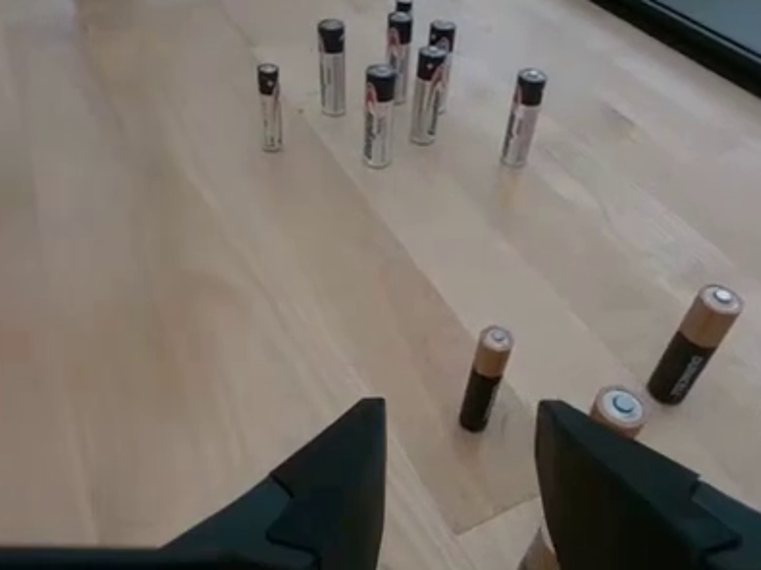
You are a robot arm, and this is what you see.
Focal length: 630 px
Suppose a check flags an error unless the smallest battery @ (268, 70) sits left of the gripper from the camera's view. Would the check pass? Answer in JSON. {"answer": "yes"}
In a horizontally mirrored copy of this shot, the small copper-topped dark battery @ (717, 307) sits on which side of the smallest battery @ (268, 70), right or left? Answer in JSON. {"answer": "left"}
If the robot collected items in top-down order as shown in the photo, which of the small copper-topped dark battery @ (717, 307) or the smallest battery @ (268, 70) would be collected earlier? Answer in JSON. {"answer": "the smallest battery"}
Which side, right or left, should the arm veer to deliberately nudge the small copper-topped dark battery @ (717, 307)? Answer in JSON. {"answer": "right"}
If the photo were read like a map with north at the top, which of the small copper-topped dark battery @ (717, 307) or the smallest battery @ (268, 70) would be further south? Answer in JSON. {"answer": "the small copper-topped dark battery"}
